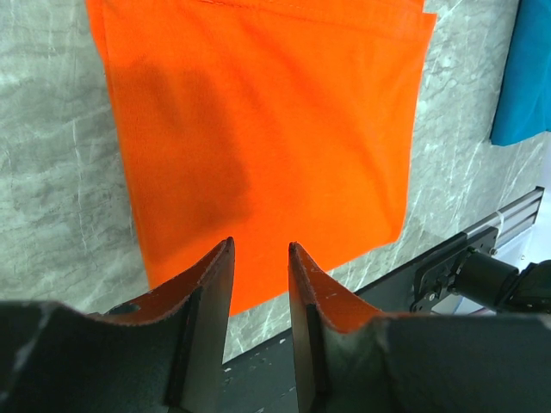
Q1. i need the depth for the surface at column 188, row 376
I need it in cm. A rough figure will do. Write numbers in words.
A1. Eight centimetres

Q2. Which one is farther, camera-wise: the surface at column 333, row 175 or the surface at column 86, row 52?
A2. The surface at column 333, row 175

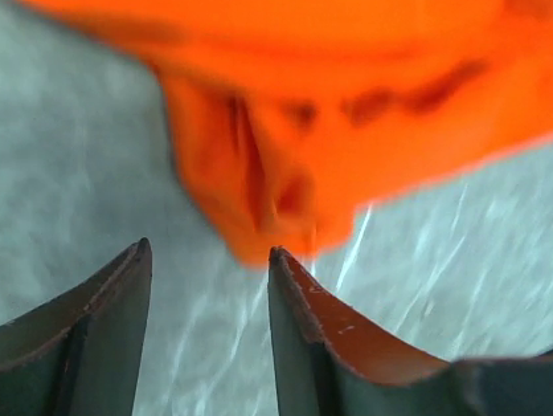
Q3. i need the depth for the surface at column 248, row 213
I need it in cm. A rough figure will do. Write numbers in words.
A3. Twenty-one centimetres

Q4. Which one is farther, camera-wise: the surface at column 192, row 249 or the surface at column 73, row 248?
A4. The surface at column 192, row 249

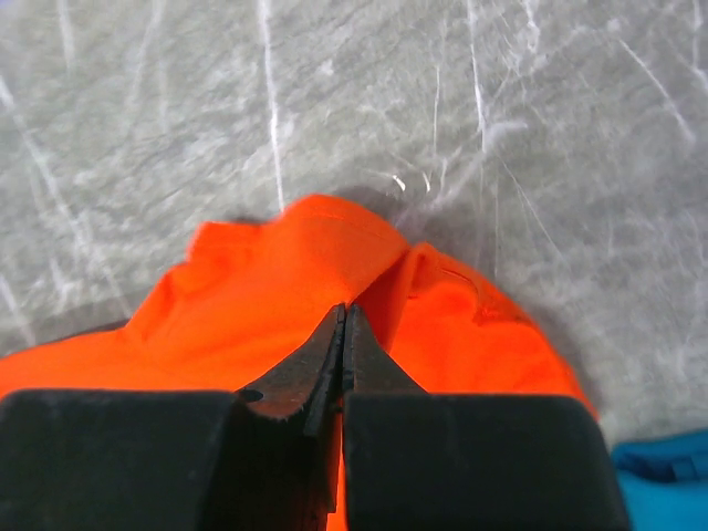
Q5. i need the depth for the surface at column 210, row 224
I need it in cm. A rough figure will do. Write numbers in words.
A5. Twenty-seven centimetres

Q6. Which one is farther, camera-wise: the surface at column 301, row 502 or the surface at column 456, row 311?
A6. The surface at column 456, row 311

